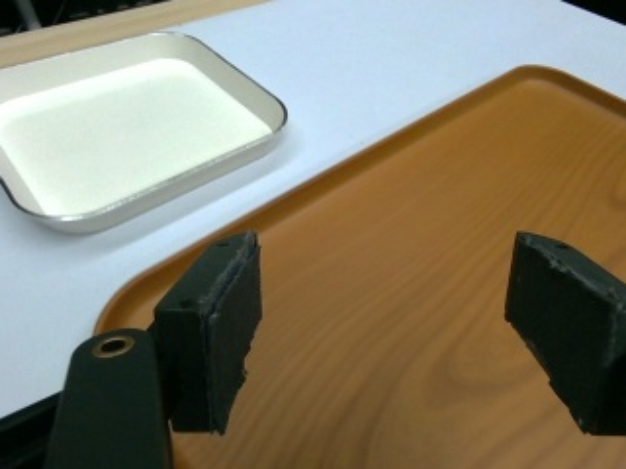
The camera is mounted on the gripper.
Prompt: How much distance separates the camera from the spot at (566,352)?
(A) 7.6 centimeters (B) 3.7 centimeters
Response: A

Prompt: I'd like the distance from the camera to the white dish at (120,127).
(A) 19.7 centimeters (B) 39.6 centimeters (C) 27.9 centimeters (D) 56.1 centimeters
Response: C

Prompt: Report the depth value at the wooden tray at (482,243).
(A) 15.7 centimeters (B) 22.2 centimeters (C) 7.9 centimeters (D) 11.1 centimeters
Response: B

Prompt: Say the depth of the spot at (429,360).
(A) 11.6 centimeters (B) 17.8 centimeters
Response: B

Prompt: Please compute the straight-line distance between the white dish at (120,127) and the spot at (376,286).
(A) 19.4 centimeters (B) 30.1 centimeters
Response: A

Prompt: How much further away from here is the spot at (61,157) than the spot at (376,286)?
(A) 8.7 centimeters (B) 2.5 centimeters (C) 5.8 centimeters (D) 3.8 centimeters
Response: C

